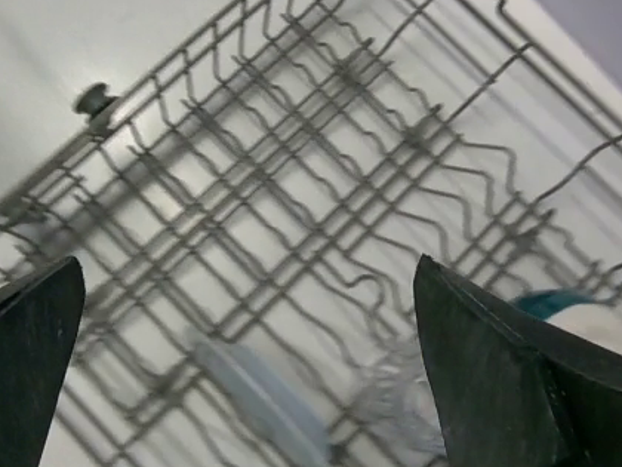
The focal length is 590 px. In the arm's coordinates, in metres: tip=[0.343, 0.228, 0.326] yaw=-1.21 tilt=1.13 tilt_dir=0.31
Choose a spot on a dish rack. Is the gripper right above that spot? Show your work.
Dish rack: at (362, 117)
Spot straight below the gripper: (220, 324)
Offset right in the image ≈ 0.117 m
Offset up in the image ≈ 0.174 m
Image right, in the arm's axes = (cos(yaw), sin(yaw)) = (cos(-1.21), sin(-1.21)) = (0.353, -0.936)
Image up, in the arm's axes = (-sin(yaw), cos(yaw)) = (0.936, 0.353)
Move = offset right × image right + offset up × image up = 0.117 × (0.353, -0.936) + 0.174 × (0.936, 0.353) = (0.204, -0.048) m
Target = tip + move = (0.343, 0.228) + (0.204, -0.048) = (0.547, 0.180) m
Length of the move = √(0.204² + (-0.048)²) = 0.210 m
Lined up (within 0.02 m)? 0.210 ≥ 0.02, so no
